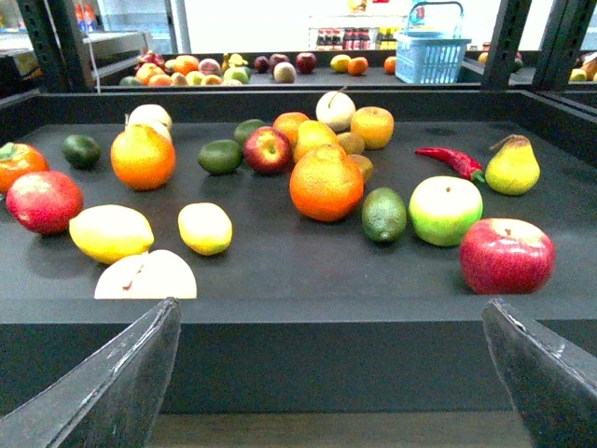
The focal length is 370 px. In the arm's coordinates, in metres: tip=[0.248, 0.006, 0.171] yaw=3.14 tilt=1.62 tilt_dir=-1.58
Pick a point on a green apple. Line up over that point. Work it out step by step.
Green apple: at (445, 210)
Where the gripper would land: below the picture
Offset right in the picture ≈ 0.161 m
Offset up in the picture ≈ 0.318 m
Picture right, in the arm's axes = (cos(yaw), sin(yaw)) = (cos(3.14), sin(3.14)) = (-1.000, 0.002)
Picture up, in the arm's axes = (-sin(yaw), cos(yaw)) = (-0.002, -1.000)
Move = offset right × picture right + offset up × picture up = 0.161 × (-1.000, 0.002) + 0.318 × (-0.002, -1.000) = (-0.162, -0.318) m
Goal = tip + move = (0.248, 0.006) + (-0.162, -0.318) = (0.086, -0.312) m
Distance to move = √((-0.162)² + (-0.318)²) = 0.357 m
Lined up before the move (within 0.02 m)? 0.357 ≥ 0.02, so no
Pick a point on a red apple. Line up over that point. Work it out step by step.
Red apple: at (506, 255)
Where the gripper would land: below the picture
Offset right in the picture ≈ 0.175 m
Offset up in the picture ≈ 0.204 m
Picture right, in the arm's axes = (cos(yaw), sin(yaw)) = (cos(3.14), sin(3.14)) = (-1.000, 0.002)
Picture up, in the arm's axes = (-sin(yaw), cos(yaw)) = (-0.002, -1.000)
Move = offset right × picture right + offset up × picture up = 0.175 × (-1.000, 0.002) + 0.204 × (-0.002, -1.000) = (-0.175, -0.204) m
Goal = tip + move = (0.248, 0.006) + (-0.175, -0.204) = (0.073, -0.198) m
Distance to move = √((-0.175)² + (-0.204)²) = 0.269 m
Lined up before the move (within 0.02 m)? 0.269 ≥ 0.02, so no
